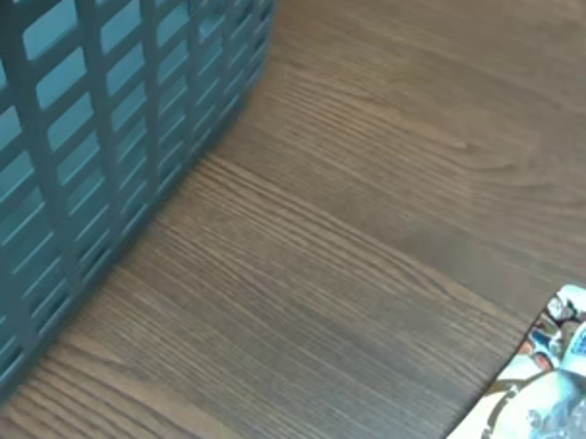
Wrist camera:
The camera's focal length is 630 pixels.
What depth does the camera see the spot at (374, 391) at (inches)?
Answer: 14.5 in
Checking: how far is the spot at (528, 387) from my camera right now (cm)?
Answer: 35.5 cm
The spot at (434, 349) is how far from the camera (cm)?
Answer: 38.7 cm
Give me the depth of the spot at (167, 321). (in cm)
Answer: 38.3 cm
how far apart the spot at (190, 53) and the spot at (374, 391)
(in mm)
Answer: 216 mm
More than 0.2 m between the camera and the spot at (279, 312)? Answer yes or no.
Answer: Yes
